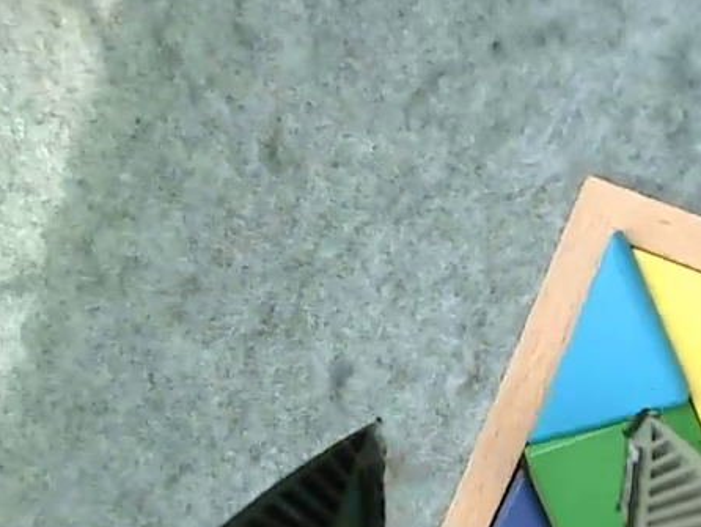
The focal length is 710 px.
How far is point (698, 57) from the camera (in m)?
0.137
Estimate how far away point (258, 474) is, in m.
0.179
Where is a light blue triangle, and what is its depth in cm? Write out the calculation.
Location: (618, 370)
Opposite edges: (571, 336), (686, 383)
Span in pixels = sqrt((686 - 571)^2 + (383 - 336)^2) = 124 px
Actual span ≈ 2.4 cm
Distance from the camera = focal length * actual span / span in pixels = 710 * 2.4 / 124 = 13.7 cm
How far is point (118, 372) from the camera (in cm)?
18.1
